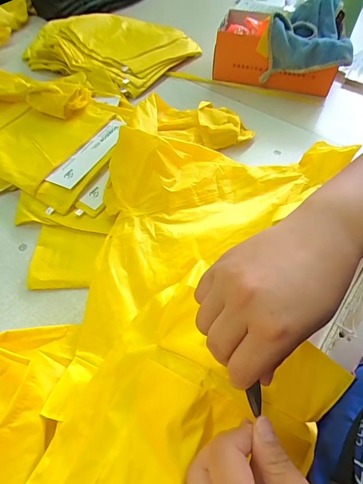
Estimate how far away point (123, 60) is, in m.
0.796
